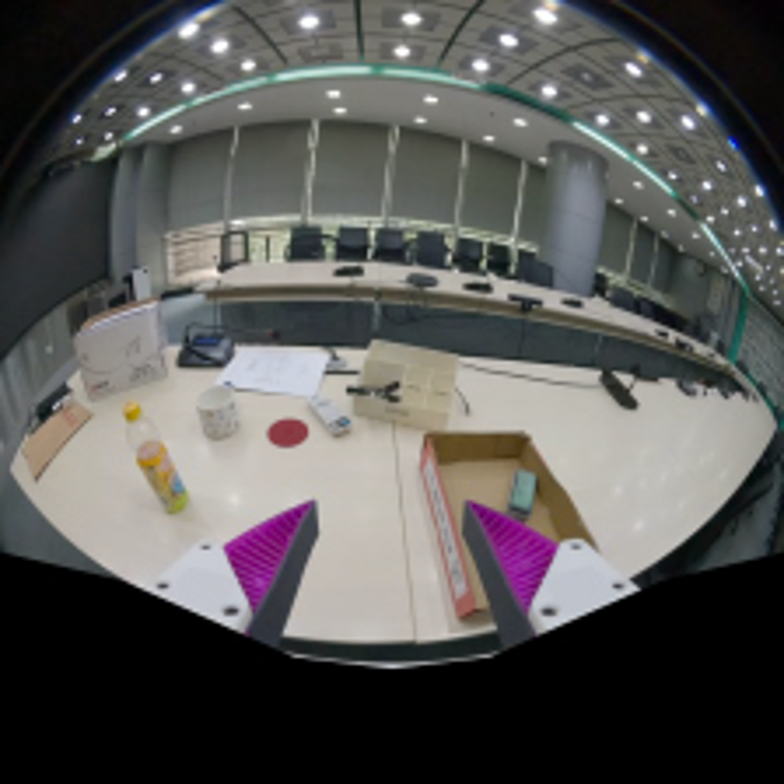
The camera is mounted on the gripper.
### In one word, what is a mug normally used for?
Drinking

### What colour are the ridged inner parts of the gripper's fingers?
Bright purple or magenta

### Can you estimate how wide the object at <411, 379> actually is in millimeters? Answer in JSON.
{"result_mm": 236}

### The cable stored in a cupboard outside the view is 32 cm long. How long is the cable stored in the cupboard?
The cable is 32 cm long.

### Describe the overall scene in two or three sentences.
A two-fingered gripper reaches over a pale table holding a bottle, a patterned cup, papers, a round red disc and several boxes. Behind it is a large meeting room with long tables, rows of dark chairs and a ceiling full of bright lights.

